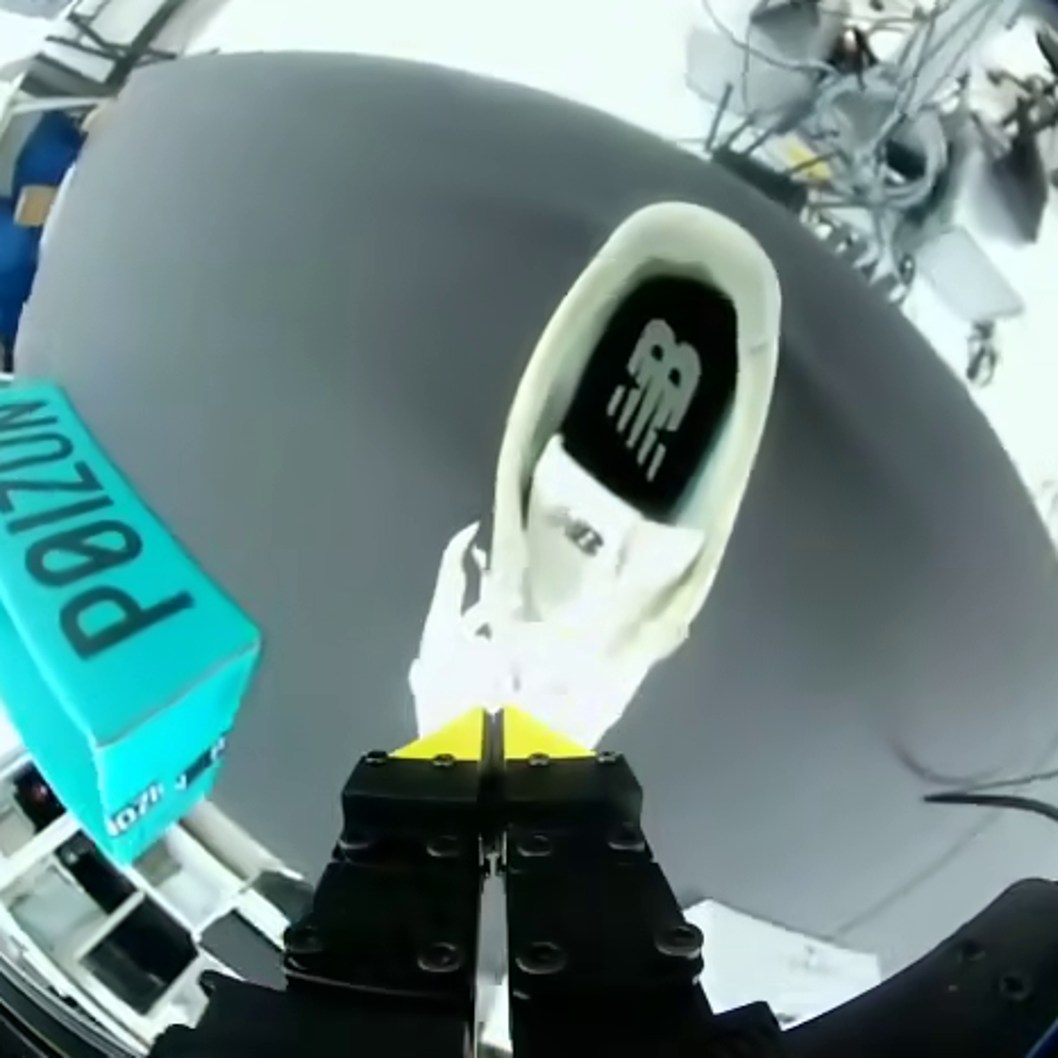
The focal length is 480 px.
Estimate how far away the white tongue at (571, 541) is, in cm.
13.7
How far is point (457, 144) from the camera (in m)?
0.202
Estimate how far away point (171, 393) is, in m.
0.289
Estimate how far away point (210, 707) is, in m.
0.278
